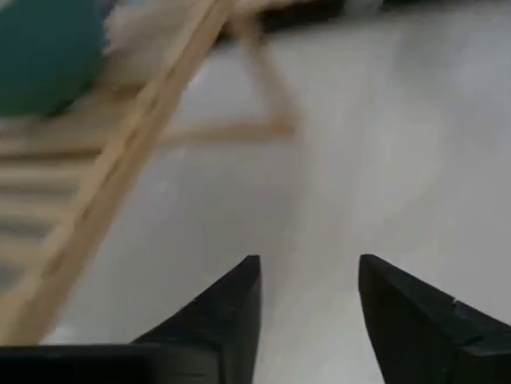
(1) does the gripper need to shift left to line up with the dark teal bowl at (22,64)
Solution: Yep.
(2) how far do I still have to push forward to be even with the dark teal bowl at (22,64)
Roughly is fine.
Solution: 0.15 metres.
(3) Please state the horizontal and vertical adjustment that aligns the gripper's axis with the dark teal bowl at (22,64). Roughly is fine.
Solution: Left: 0.17 metres, up: 0.06 metres.
